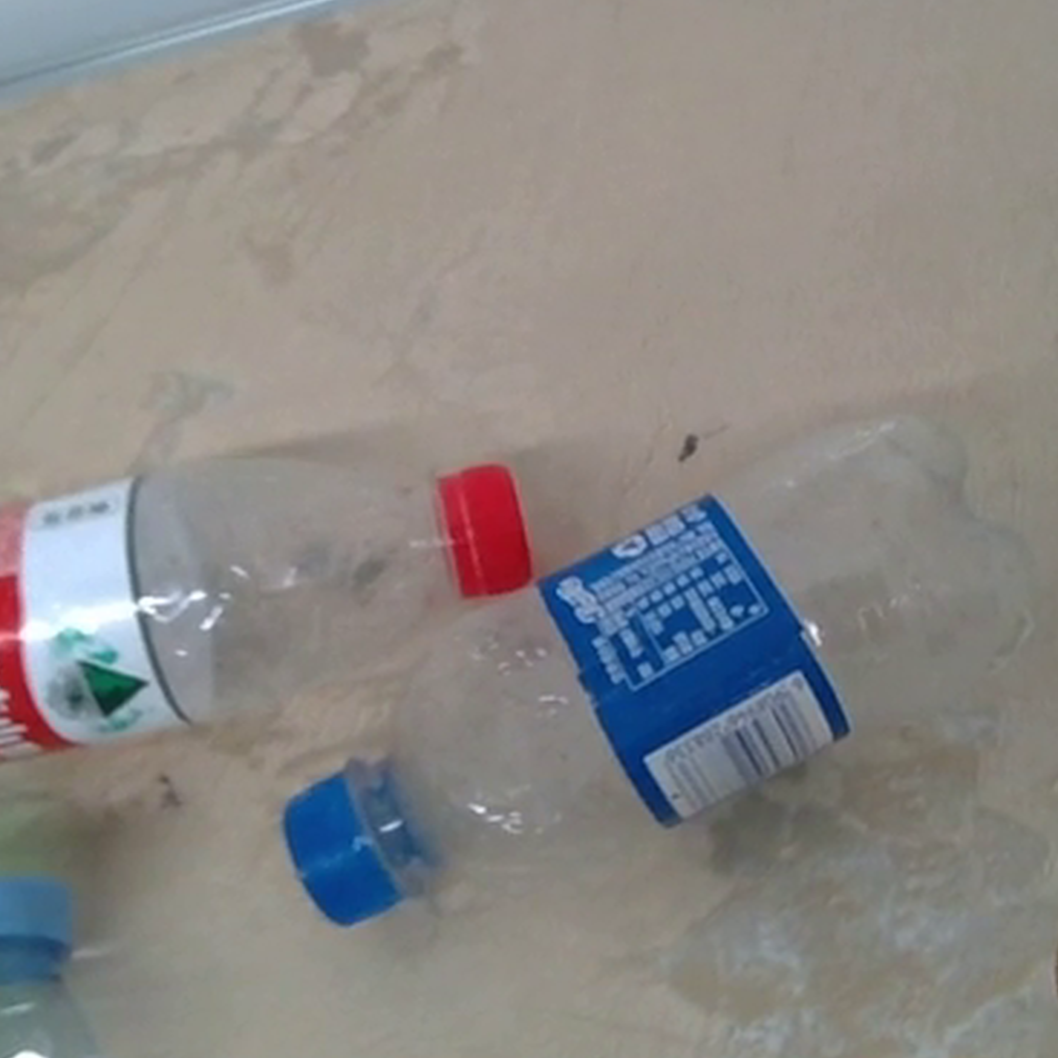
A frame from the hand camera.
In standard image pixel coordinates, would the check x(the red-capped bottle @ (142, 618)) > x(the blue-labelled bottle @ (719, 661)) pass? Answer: No.
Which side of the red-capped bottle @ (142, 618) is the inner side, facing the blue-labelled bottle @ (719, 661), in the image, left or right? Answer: Right.
